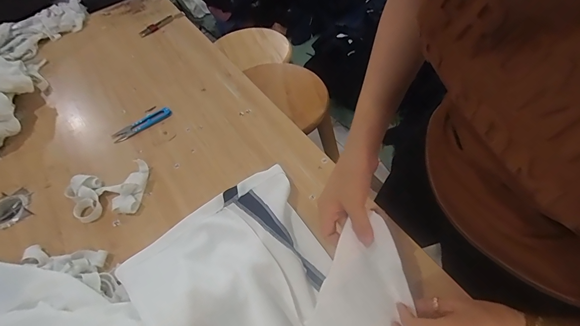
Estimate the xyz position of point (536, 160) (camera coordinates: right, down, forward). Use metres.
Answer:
(0.142, -0.001, 0.188)

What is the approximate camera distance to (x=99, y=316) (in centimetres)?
37.6

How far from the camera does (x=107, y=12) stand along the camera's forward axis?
921 mm

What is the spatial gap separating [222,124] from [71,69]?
17.42 inches

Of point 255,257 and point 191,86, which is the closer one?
point 255,257

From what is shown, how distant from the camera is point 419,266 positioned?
441 mm

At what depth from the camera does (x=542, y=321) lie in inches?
12.72

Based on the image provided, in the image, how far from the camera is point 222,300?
39.9 centimetres

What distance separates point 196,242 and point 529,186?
408 millimetres

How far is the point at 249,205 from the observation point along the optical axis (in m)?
0.513

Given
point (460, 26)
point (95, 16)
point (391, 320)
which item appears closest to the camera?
point (460, 26)

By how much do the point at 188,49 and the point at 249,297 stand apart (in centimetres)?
61.5

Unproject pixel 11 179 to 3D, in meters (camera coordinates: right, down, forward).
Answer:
(-0.499, 0.029, 0.587)

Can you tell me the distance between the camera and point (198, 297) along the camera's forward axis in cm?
39.4

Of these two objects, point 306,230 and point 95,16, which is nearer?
point 306,230

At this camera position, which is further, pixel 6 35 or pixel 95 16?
pixel 95 16

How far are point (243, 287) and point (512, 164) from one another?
33.1cm

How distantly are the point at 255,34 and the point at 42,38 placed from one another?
0.608 meters

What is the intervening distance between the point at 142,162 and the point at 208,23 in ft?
6.498

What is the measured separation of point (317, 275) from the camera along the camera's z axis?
0.440 metres

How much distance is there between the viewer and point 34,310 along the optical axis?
0.388 metres

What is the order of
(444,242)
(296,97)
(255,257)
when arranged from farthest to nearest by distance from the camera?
(296,97)
(444,242)
(255,257)

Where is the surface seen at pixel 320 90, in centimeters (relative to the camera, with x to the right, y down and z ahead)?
(7.5, -17.7, 80.0)
